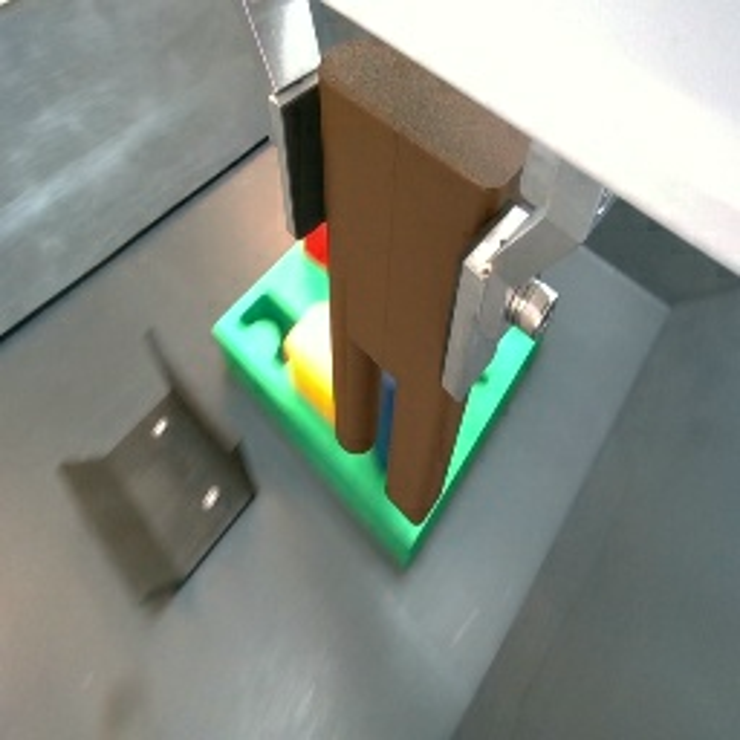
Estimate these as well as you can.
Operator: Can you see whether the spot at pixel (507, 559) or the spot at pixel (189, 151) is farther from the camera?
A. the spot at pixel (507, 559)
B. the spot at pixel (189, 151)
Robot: B.
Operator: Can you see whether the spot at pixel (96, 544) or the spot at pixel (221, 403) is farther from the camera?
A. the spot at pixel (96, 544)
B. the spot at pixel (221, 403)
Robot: B.
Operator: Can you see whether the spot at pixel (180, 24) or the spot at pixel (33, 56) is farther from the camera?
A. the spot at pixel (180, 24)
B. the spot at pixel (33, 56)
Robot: A.
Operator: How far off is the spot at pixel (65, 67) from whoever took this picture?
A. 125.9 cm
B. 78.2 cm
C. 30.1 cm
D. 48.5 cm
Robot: D.
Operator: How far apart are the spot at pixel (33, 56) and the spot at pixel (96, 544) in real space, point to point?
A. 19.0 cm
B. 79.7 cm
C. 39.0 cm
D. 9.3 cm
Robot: C.
